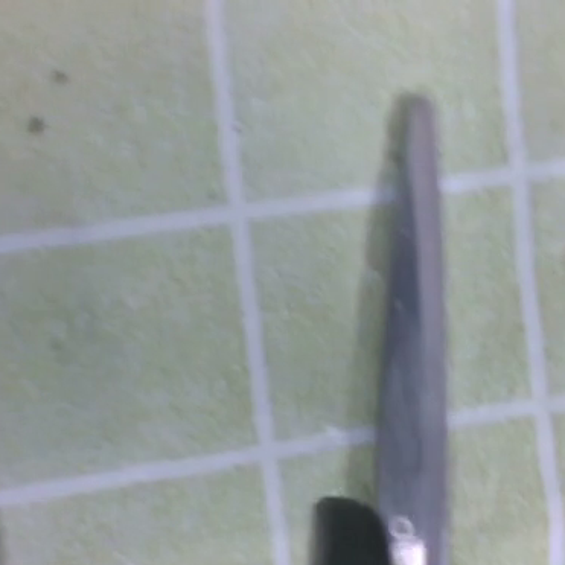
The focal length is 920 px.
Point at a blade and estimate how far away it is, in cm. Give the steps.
Position in the image: (411, 437)
Endpoints: (406, 105), (413, 532)
Span in the image = √((413 − 406)² + (532 − 105)²) = 427 px
Actual span ≈ 7.4 cm
Depth = focal length × actual span ÷ span in the image = 920 × 7.4 ÷ 427 = 15.9 cm
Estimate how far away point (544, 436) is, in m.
0.17
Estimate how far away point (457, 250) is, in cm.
16.0
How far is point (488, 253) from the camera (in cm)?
16.1
